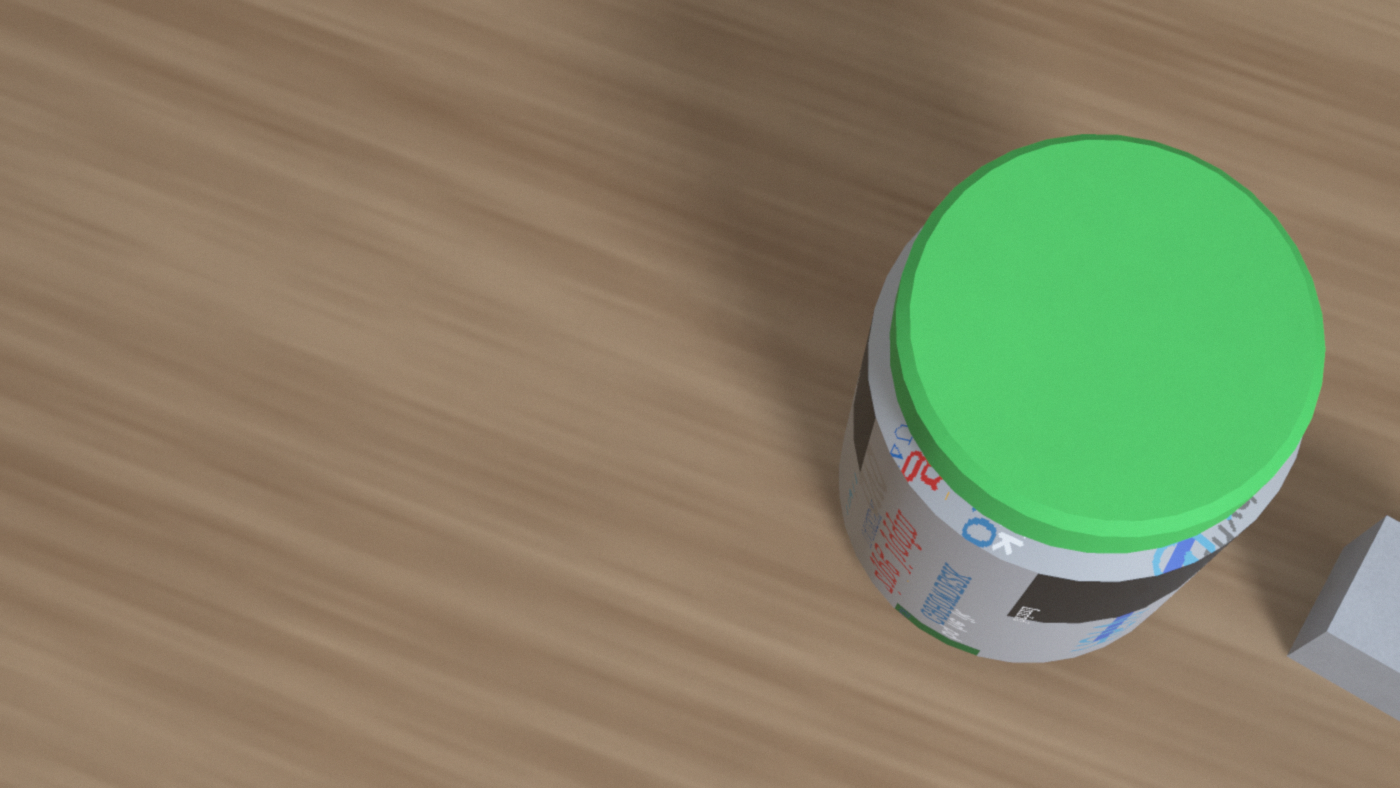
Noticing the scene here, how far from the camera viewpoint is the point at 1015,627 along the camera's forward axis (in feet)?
1.147

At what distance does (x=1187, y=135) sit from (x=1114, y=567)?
0.146 meters

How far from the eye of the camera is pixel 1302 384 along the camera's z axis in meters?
0.298

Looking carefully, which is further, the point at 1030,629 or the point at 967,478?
the point at 1030,629

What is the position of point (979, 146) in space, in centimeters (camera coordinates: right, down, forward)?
(6.1, -5.4, 42.0)

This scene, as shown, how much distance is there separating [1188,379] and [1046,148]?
44mm

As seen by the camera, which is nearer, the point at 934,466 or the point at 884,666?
the point at 934,466

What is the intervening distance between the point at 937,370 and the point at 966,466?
0.051ft

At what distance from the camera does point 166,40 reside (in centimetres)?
42.9

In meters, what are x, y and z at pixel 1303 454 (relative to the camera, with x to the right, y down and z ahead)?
(0.124, 0.012, 0.399)

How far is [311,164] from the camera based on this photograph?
419 mm

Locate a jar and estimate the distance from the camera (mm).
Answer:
(1075, 394), 298 mm

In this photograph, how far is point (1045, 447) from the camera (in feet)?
0.969

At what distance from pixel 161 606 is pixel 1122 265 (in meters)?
0.204

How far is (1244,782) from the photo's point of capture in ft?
1.241

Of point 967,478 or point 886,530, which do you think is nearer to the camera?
point 967,478

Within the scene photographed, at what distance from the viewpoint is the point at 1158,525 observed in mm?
292

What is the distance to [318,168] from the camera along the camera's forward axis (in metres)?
0.419
